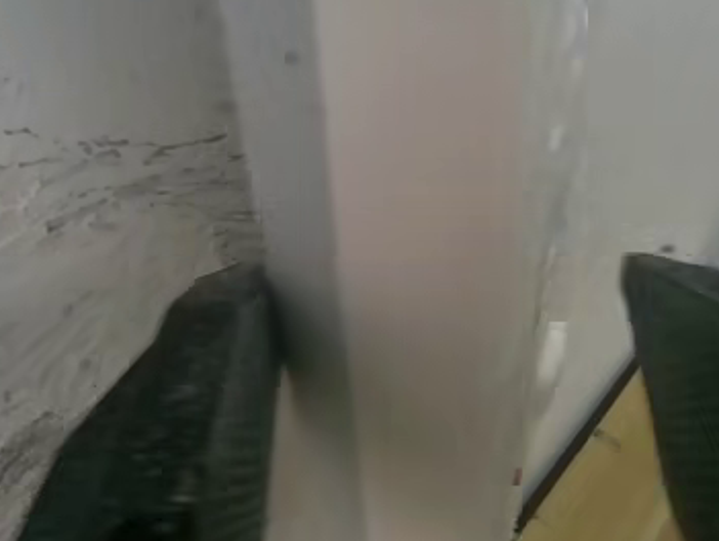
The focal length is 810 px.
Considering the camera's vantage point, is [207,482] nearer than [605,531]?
Yes

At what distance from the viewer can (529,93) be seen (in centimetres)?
6.8

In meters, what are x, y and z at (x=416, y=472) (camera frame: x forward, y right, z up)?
(0.099, 0.007, -0.024)

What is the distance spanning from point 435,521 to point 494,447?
1.6 cm

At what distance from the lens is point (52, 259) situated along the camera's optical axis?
10.5cm

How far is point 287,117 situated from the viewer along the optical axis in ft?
0.261

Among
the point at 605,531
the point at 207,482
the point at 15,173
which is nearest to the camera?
the point at 207,482

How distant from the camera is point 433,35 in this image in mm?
66

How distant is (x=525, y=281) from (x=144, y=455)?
1.53 inches

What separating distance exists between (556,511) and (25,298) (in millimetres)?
317

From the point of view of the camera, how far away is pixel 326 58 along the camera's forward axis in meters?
0.071

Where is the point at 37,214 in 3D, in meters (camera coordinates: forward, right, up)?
(0.100, -0.039, 0.007)

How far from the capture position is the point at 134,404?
7.1cm

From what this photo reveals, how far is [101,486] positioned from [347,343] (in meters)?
0.034

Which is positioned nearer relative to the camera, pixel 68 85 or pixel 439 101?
pixel 439 101

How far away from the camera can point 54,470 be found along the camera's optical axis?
0.066 metres

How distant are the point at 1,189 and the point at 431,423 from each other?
5.6cm

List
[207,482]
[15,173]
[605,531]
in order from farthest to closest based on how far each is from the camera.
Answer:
[605,531]
[15,173]
[207,482]

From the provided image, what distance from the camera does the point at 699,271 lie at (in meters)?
0.089

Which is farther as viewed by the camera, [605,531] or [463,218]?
[605,531]

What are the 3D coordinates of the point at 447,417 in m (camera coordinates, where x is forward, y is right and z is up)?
(0.091, 0.010, -0.016)

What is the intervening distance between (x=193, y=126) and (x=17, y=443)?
0.163ft

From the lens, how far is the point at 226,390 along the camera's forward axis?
2.86 inches
